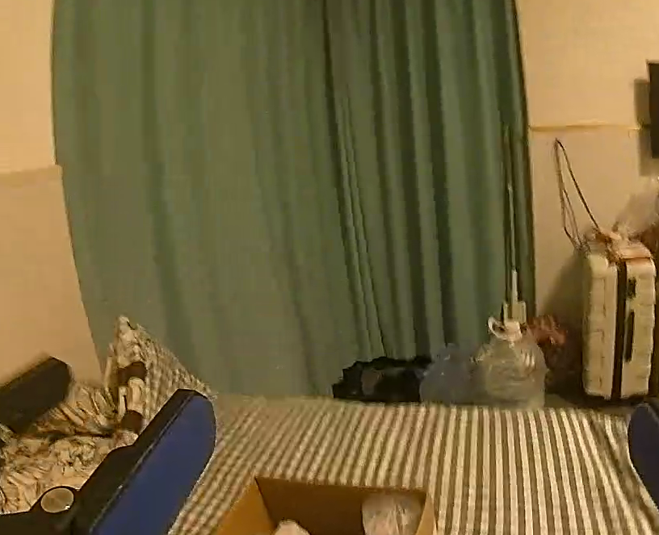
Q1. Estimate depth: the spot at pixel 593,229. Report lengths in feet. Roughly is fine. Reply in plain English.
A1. Approximately 7 ft.

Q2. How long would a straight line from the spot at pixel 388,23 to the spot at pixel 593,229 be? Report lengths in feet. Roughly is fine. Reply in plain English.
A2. Somewhere around 5 ft.

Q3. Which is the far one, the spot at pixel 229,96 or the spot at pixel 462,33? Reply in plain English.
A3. The spot at pixel 462,33 is the more distant one.

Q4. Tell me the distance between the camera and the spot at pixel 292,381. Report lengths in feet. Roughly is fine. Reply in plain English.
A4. It's 6 ft away.

